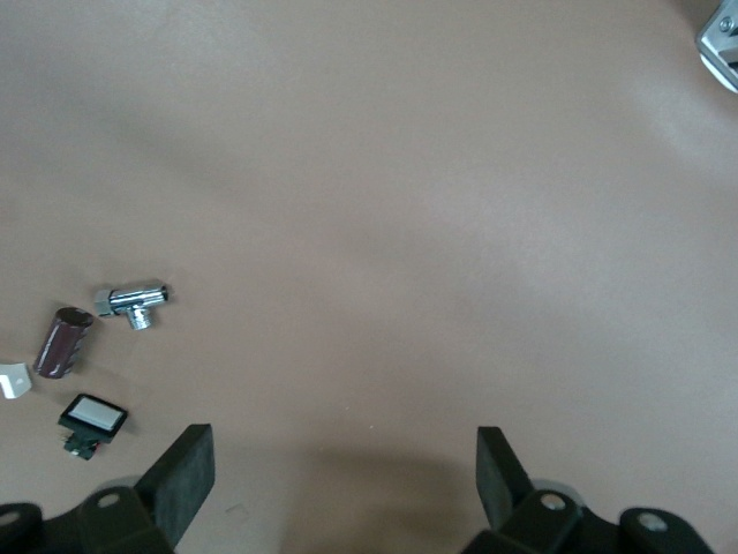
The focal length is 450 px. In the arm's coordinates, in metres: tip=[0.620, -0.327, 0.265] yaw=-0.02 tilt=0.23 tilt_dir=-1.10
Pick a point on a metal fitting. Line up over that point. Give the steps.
Metal fitting: pixel (133, 302)
Spot straight below the gripper: (329, 266)
Gap right in the picture ≈ -0.175 m
Gap up in the picture ≈ -0.020 m
Picture right, in the arm's axes = (cos(yaw), sin(yaw)) = (cos(-0.02), sin(-0.02)) = (1.000, -0.020)
Picture up, in the arm's axes = (-sin(yaw), cos(yaw)) = (0.020, 1.000)
Move = gap right · picture right + gap up · picture up = -0.175 · (1.000, -0.020) + (-0.020) · (0.020, 1.000) = (-0.175, -0.017) m
New position = tip + move = (0.620, -0.327) + (-0.175, -0.017) = (0.445, -0.344) m
Distance to move = √((-0.175)² + (-0.017)²) = 0.176 m
Lined up to begin with (within 0.02 m)? 0.176 ≥ 0.02, so no
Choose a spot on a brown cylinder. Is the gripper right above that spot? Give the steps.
Brown cylinder: pixel (63, 341)
Spot straight below the gripper: (329, 266)
Gap right in the picture ≈ -0.237 m
Gap up in the picture ≈ -0.052 m
Picture right, in the arm's axes = (cos(yaw), sin(yaw)) = (cos(-0.02), sin(-0.02)) = (1.000, -0.020)
Picture up, in the arm's axes = (-sin(yaw), cos(yaw)) = (0.020, 1.000)
Move = gap right · picture right + gap up · picture up = -0.237 · (1.000, -0.020) + (-0.052) · (0.020, 1.000) = (-0.238, -0.047) m
New position = tip + move = (0.620, -0.327) + (-0.238, -0.047) = (0.382, -0.374) m
Distance to move = √((-0.238)² + (-0.047)²) = 0.243 m
Lined up (within 0.02 m)? 0.243 ≥ 0.02, so no
